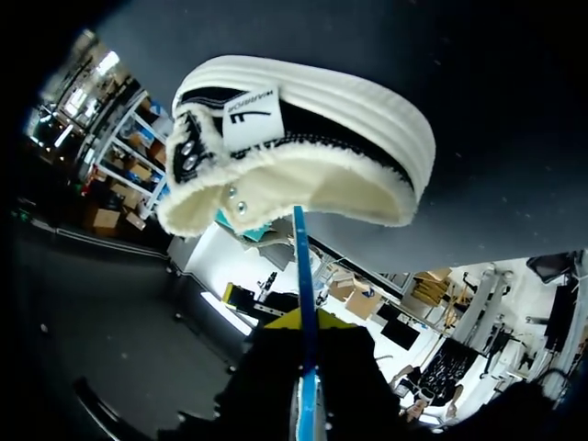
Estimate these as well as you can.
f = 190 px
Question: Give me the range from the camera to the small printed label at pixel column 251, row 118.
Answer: It's 0.085 m away.

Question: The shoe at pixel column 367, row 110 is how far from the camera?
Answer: Close to 0.075 m.

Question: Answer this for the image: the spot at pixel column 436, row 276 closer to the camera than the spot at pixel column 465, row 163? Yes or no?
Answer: No

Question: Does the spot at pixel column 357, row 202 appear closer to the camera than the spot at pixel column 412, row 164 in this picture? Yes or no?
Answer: No

